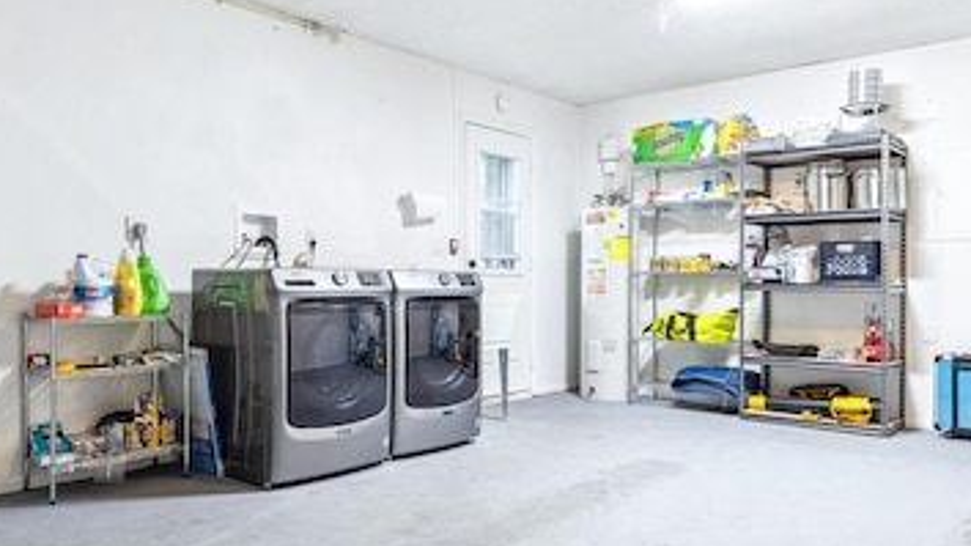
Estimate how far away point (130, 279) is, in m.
3.697
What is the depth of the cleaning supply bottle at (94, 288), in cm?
352.9
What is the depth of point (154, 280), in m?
3.781
